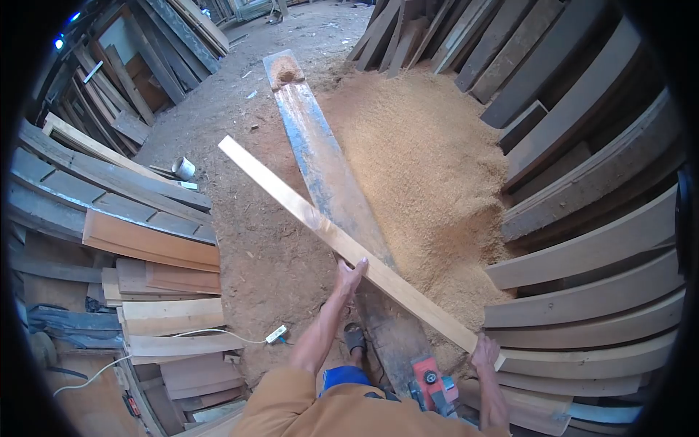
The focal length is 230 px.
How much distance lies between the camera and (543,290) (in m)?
0.661

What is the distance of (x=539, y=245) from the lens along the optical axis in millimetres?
679

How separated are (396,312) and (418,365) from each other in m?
0.209

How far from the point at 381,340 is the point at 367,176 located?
0.729 metres

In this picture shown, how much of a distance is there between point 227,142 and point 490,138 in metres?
1.101

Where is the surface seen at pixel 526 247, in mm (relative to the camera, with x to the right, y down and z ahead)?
(756, 109, 740)

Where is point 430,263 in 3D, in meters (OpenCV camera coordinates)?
(0.331, 0.170, 0.873)

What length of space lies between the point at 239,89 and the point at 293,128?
6.260ft

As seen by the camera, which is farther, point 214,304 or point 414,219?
point 214,304

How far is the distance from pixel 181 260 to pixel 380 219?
127.3cm

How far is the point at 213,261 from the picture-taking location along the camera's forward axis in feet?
4.488

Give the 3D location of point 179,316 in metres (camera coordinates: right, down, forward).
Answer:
(-1.069, 0.594, 1.018)

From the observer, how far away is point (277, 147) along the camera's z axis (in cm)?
169.9

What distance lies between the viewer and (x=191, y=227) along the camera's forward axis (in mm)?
1302

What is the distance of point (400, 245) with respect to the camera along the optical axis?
0.901m

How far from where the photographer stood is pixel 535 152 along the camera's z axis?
58.8 cm

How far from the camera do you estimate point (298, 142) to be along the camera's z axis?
879 millimetres

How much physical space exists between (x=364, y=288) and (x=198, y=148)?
2.160 meters

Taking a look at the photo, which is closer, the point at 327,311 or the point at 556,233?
the point at 327,311

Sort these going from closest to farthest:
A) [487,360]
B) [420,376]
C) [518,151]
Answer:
[487,360] → [420,376] → [518,151]

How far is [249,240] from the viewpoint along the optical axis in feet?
4.846

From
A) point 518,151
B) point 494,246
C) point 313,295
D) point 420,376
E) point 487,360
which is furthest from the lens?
point 313,295
